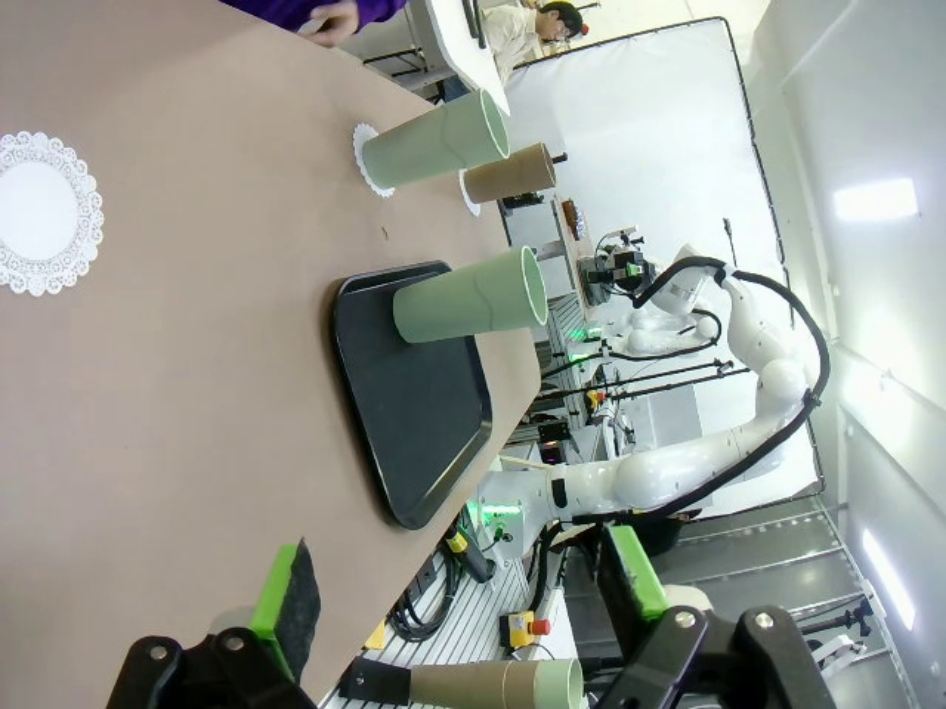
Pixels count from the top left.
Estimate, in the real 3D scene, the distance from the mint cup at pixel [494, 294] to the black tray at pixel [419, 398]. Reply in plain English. The estimated distance from the black tray at pixel [419, 398] to the mint cup at pixel [494, 294] is 15.6 cm.
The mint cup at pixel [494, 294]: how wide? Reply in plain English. A gripper closing on the mint cup at pixel [494, 294] needs an opening of about 7.0 cm.
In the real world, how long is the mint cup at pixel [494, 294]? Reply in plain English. Measured end to end, the mint cup at pixel [494, 294] is approximately 16.7 cm.
